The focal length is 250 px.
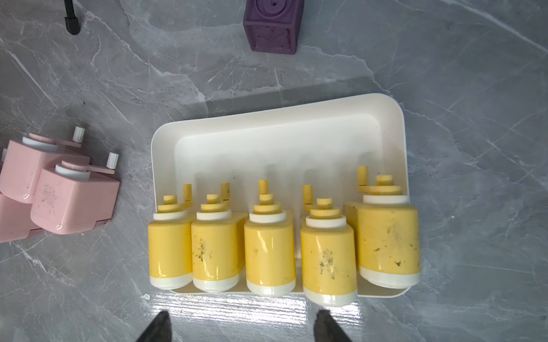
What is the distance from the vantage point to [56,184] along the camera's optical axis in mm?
249

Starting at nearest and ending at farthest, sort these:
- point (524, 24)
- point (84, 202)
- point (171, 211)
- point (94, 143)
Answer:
point (171, 211) < point (84, 202) < point (524, 24) < point (94, 143)

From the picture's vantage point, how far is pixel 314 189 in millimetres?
300

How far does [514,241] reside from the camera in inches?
11.15

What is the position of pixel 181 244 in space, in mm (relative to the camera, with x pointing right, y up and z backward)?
(-91, -68, -233)

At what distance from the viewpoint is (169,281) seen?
22.7 centimetres

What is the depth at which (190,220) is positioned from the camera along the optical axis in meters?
0.25

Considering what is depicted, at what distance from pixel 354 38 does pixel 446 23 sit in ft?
0.30

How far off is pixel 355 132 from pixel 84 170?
0.32m

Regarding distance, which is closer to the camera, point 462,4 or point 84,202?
point 84,202

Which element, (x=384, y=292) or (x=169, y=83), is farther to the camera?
(x=169, y=83)

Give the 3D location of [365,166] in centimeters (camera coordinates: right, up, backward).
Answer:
(9.3, 0.4, -27.4)

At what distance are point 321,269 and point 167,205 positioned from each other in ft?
0.52

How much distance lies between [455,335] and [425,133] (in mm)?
203

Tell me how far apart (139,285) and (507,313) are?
1.389 feet

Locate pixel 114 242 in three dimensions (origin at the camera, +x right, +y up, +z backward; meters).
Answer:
(-0.227, -0.095, -0.325)

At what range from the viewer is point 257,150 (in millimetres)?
308

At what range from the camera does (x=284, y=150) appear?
30.5 cm

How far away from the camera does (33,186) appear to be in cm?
25.6

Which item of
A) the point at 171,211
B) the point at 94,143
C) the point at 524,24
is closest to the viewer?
the point at 171,211

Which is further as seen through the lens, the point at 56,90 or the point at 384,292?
the point at 56,90

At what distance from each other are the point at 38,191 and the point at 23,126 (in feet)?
0.58

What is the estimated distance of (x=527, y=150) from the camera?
286mm
